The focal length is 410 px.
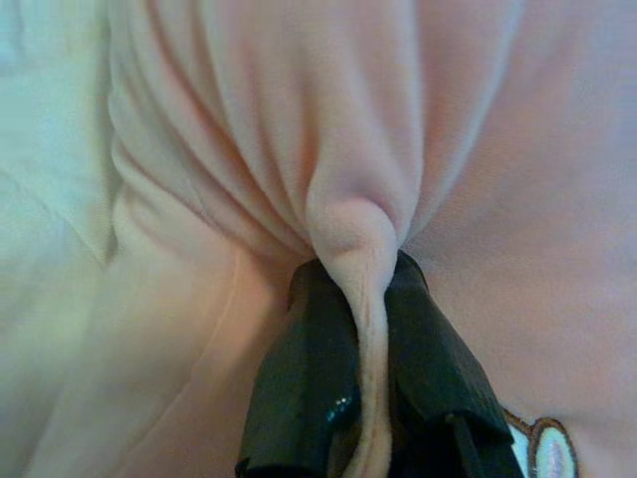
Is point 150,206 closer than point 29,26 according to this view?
Yes

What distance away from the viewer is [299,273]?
0.255 ft

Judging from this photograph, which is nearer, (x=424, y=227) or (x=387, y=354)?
(x=387, y=354)

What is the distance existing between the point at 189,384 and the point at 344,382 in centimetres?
5.0

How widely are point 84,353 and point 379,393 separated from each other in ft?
0.24

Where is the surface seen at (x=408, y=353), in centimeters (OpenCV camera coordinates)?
(1.3, 1.7, 6.1)

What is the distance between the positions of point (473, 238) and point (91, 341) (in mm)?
94

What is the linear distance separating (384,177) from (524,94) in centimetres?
3.1

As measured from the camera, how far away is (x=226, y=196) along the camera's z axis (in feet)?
0.31

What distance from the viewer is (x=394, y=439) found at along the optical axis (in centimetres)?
6.0

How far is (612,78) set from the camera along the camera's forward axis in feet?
0.25

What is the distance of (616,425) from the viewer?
0.309ft

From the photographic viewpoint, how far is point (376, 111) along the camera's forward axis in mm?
66

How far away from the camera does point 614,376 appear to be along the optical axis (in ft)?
0.31

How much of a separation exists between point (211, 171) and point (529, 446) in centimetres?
9.5

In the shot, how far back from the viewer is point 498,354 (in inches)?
3.73

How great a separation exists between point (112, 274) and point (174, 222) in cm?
2.2

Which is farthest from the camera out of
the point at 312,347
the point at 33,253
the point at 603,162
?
the point at 33,253

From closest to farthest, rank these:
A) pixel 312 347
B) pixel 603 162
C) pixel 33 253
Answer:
pixel 312 347
pixel 603 162
pixel 33 253

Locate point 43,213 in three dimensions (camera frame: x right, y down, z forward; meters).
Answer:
(-0.087, -0.008, 0.123)

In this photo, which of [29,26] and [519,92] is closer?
[519,92]

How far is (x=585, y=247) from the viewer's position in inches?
3.62

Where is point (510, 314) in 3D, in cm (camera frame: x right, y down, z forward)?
(4.4, 1.7, 9.5)
